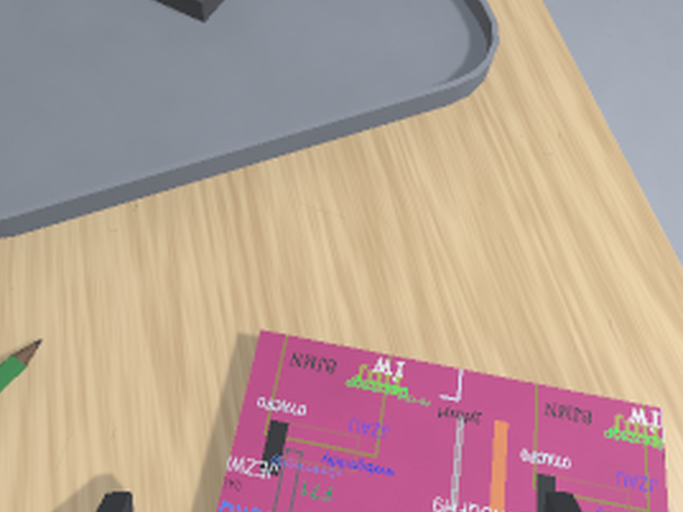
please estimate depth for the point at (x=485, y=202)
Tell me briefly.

Close to 12.2in.

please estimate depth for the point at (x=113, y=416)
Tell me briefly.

Close to 10.3in.

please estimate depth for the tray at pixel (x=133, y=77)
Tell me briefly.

Close to 12.6in.

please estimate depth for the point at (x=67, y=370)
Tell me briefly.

Close to 10.5in.

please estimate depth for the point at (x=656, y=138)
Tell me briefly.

Close to 58.3in.

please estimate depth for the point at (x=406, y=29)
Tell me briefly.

Close to 13.6in.

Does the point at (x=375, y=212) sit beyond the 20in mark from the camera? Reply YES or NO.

NO

